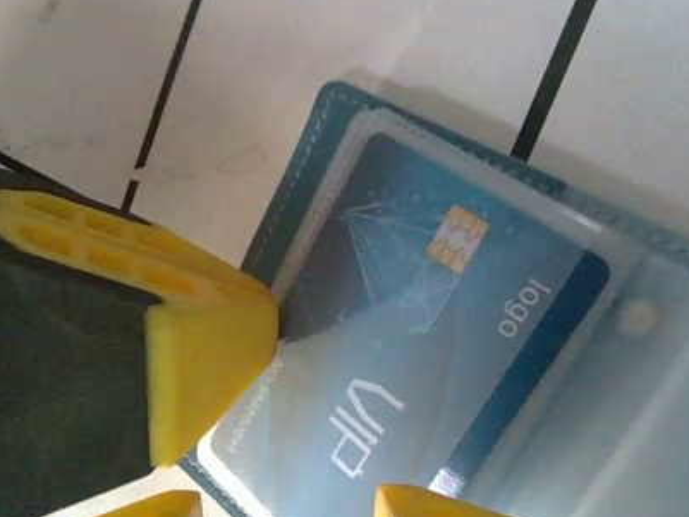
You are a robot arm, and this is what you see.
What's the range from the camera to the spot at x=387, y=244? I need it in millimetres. 143 millimetres
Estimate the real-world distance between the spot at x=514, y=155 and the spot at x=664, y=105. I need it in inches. 1.1 inches
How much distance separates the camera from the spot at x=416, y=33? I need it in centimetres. 15.3 centimetres
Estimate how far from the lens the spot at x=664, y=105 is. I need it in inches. 5.1 inches
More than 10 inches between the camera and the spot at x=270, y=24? No
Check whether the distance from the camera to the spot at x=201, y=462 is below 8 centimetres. No
